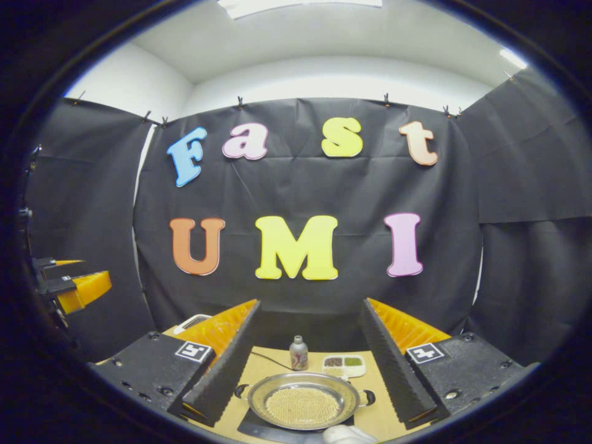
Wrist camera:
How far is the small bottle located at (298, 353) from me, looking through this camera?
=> Roughly 54.0 centimeters.
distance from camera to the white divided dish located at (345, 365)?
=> Roughly 55.1 centimeters.
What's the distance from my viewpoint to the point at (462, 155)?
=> Roughly 67.4 centimeters.
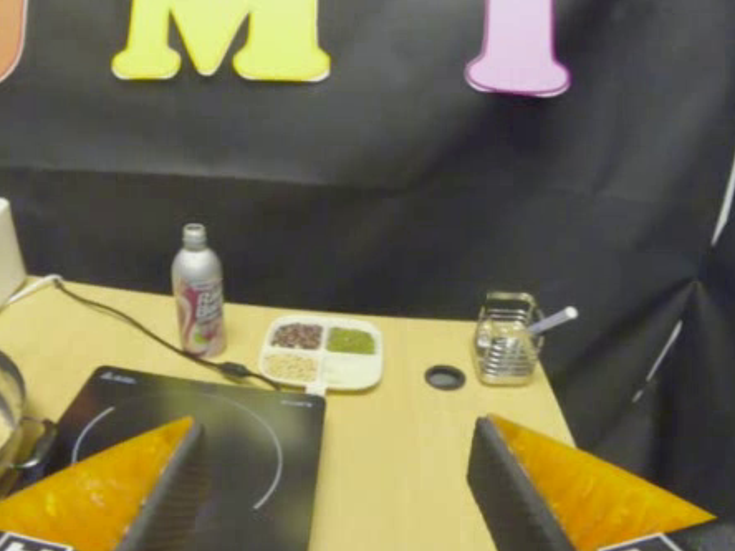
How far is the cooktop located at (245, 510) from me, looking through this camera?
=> Roughly 42.4 centimeters.
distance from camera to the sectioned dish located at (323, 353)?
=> Roughly 71.8 centimeters.
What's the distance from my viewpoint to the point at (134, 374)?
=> Roughly 58.8 centimeters.
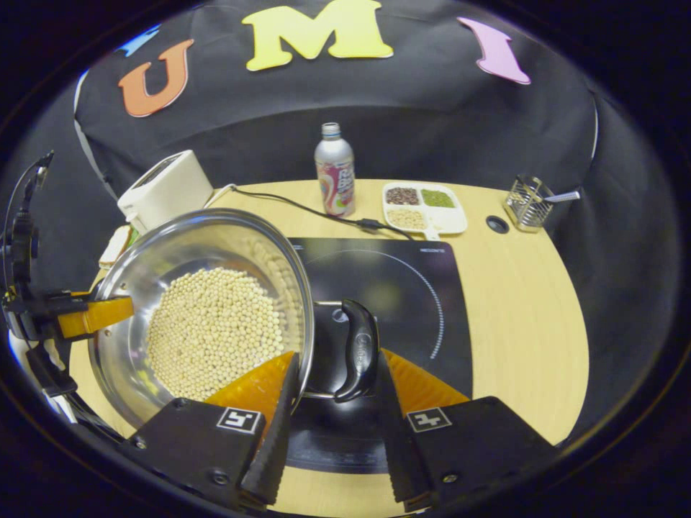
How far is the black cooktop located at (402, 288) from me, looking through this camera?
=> Roughly 28.6 centimeters.
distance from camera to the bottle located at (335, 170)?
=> Roughly 36.2 centimeters.
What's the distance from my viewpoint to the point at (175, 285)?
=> Roughly 22.4 centimeters.
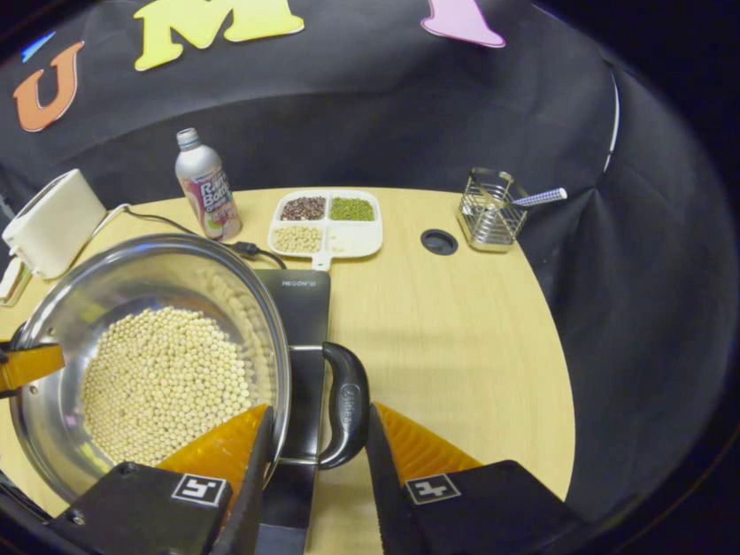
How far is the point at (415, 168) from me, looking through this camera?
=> Roughly 58.4 centimeters.
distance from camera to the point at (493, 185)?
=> Roughly 36.8 centimeters.
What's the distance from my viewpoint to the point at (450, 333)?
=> Roughly 30.7 centimeters.
